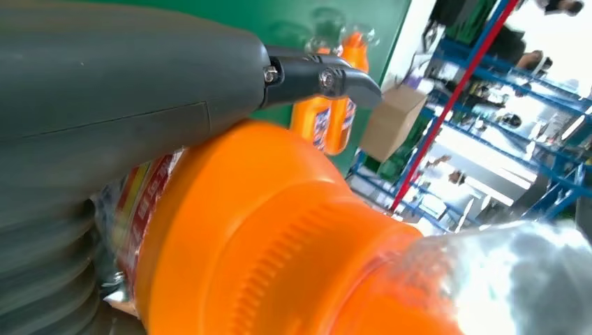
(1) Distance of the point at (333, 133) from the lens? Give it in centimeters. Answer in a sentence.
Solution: It's about 65.9 cm away.
